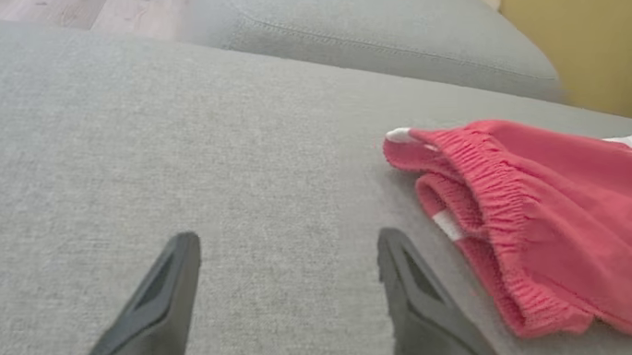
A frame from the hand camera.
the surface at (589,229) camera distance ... 21.6 cm
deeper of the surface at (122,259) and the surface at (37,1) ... the surface at (37,1)
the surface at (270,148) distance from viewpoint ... 26.4 cm
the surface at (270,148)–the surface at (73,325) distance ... 14.5 cm
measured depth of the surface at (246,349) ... 16.5 cm
